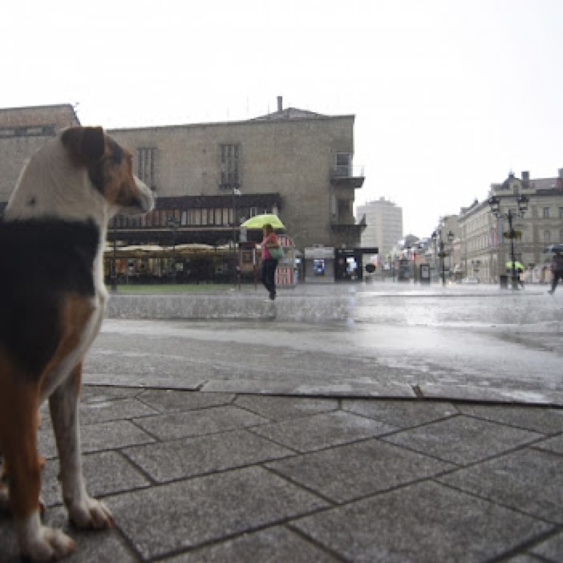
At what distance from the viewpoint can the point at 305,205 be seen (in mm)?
44812

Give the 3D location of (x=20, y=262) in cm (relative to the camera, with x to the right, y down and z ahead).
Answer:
(-69, -5, 131)

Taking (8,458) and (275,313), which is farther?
(275,313)

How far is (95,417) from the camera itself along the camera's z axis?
265cm

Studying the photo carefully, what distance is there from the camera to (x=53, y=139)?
4.85 ft

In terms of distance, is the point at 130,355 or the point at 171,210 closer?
the point at 130,355

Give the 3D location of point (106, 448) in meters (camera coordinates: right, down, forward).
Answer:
(-0.75, 0.72, 2.14)

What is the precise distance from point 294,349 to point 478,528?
3821 mm

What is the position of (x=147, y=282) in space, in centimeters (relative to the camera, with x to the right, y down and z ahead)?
(-976, 6, 3597)

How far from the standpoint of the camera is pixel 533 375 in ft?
12.6

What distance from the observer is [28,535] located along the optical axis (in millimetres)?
1263

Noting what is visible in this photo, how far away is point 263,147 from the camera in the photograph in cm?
4562

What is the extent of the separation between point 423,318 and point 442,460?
7.17 m

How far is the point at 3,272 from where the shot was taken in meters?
1.29

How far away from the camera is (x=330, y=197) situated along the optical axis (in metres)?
44.8

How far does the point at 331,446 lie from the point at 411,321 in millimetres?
6417

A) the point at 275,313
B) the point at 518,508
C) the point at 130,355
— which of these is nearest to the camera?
the point at 518,508

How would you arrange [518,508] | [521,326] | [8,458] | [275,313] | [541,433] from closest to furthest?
[8,458] < [518,508] < [541,433] < [521,326] < [275,313]

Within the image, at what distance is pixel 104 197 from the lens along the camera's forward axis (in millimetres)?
1526

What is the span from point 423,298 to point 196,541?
15.2 metres

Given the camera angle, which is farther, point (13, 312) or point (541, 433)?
point (541, 433)

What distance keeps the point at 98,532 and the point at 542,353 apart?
4803 millimetres

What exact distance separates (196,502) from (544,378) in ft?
10.2
